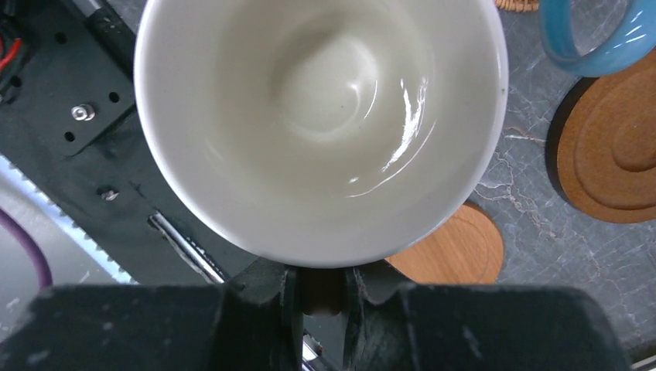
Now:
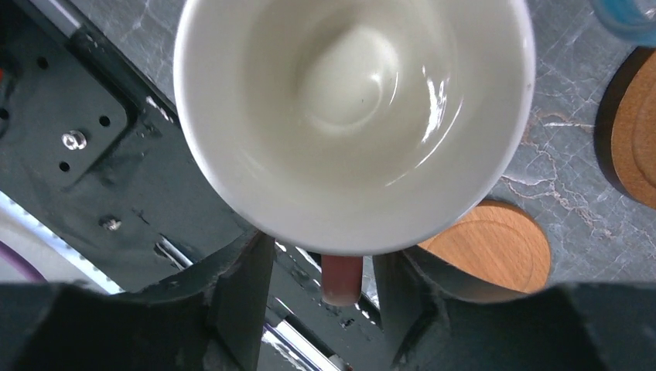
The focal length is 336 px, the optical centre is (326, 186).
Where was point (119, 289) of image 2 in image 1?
[108, 259]
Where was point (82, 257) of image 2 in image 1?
[75, 225]
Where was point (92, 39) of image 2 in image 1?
[110, 21]
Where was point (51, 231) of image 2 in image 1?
[47, 198]
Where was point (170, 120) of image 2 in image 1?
hidden
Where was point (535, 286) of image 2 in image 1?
[489, 278]
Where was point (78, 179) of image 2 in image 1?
[81, 150]
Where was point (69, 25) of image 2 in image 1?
[88, 6]
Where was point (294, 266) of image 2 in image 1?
hidden
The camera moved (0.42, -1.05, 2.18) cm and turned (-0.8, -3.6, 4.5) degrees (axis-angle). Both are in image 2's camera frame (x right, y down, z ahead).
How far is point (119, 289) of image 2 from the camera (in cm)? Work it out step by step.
Same point in image 1: (108, 259)
Lens distortion: small
With the camera's turn undone = (108, 259) rotated by (0.8, 3.6, -4.5) degrees = (143, 267)
Shift in x = 143 - 119 = 24 px
Pixels from centre = 143 - 326 = -183 px
Depth = (focal length * move right - pixels from centre * move ahead) / shift = (336 * 0.42 - (-183) * 2.18) / 24 = (141.12 - (-398.94)) / 24 = 540.06 / 24 = 22.5 cm
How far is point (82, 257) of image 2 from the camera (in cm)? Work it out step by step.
Same point in image 1: (75, 225)
Lens distortion: small
With the camera's turn undone = (75, 225) rotated by (0.8, 3.6, -4.5) degrees = (110, 237)
Shift in x = 110 - 82 = 28 px
Pixels from centre = 110 - 326 = -216 px
Depth = (focal length * move right - pixels from centre * move ahead) / shift = (336 * 0.42 - (-216) * 2.18) / 28 = (141.12 - (-470.88)) / 28 = 612 / 28 = 21.9 cm
